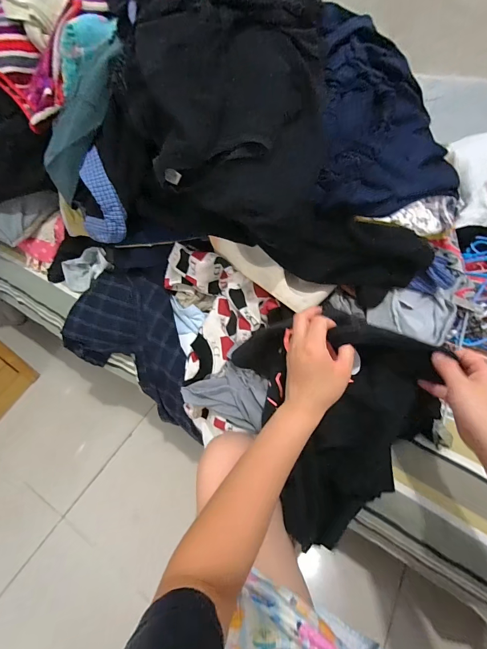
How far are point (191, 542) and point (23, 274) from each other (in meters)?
0.843

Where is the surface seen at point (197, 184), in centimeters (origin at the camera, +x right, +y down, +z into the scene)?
(-6.8, -20.5, 46.7)

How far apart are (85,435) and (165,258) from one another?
851 millimetres

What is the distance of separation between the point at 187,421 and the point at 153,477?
38.1cm

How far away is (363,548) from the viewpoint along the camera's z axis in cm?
85.2

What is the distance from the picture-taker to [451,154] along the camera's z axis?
2.682ft

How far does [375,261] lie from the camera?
57.6 centimetres

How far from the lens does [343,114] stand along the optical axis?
47.8cm

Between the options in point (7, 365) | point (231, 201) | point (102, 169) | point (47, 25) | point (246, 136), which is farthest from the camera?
point (7, 365)

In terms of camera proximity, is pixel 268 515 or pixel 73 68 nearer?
pixel 268 515

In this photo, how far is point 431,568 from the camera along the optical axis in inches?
20.44

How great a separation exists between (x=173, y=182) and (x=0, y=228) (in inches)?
22.47

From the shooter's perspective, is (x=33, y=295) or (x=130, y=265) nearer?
(x=130, y=265)

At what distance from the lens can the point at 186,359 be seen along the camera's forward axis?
0.647 metres

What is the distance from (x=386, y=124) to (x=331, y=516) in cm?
62.9

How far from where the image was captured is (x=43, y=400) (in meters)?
1.128

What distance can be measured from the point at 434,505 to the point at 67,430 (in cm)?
115.0

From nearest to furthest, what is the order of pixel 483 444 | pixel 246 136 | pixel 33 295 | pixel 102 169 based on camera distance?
pixel 483 444 → pixel 246 136 → pixel 102 169 → pixel 33 295

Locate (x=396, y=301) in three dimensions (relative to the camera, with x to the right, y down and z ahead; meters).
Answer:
(0.282, -0.043, 0.588)

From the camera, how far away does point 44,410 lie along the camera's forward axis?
112.7 centimetres

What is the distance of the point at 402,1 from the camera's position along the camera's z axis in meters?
0.943

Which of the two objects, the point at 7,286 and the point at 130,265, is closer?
the point at 130,265

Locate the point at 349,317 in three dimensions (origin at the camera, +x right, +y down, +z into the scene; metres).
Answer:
(0.161, -0.011, 0.486)
